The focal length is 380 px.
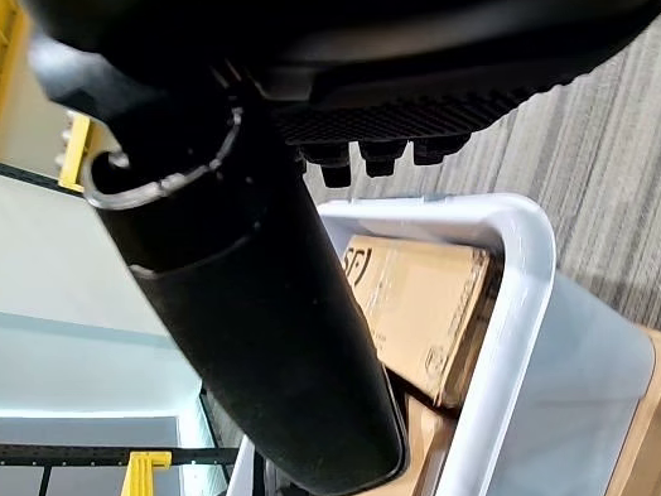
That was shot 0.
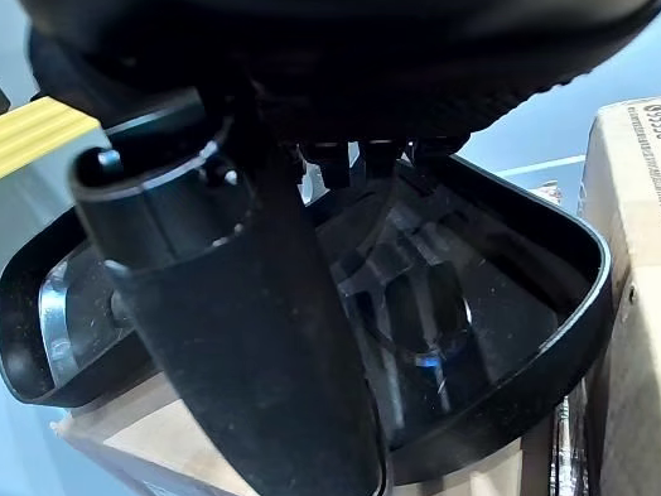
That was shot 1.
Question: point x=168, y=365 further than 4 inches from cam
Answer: nope

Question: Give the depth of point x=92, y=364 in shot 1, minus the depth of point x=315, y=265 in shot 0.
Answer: 5.8 inches

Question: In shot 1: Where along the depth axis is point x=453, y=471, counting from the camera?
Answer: 4.9 inches

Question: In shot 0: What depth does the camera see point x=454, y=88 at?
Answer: 2.2 inches

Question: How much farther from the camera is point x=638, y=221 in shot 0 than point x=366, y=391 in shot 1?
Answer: 21.4 inches

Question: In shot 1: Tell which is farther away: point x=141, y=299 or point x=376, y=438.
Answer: point x=376, y=438

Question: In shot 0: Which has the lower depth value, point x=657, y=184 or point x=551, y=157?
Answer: point x=657, y=184

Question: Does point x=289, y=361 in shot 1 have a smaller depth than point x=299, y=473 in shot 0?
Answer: yep

